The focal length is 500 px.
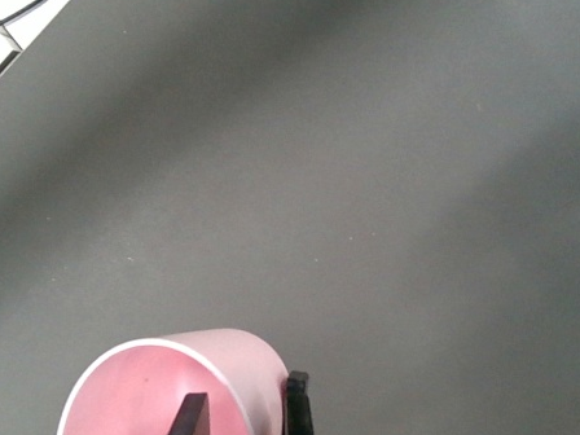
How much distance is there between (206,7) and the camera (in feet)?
1.65

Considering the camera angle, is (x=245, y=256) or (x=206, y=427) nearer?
(x=206, y=427)

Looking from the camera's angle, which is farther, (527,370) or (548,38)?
(527,370)

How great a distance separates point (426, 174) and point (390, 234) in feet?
0.23

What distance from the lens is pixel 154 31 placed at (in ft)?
1.69

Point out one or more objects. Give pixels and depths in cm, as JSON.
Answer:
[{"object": "cup", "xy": [128, 414], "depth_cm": 19.5}]

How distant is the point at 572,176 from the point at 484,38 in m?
0.15

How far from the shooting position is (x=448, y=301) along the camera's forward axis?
51.2 centimetres

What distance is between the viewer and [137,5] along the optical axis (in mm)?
513

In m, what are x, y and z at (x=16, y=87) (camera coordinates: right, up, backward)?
(-0.301, 0.143, -0.545)

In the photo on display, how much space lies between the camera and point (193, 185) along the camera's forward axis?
532mm

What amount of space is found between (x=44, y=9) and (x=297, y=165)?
1.047 feet

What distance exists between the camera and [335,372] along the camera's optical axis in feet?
1.77

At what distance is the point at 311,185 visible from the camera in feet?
1.69

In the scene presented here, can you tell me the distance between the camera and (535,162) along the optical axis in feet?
1.58

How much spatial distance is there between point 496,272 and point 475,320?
0.05 meters

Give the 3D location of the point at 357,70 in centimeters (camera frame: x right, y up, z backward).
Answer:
(6.4, 13.9, -49.2)

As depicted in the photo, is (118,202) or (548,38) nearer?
(548,38)
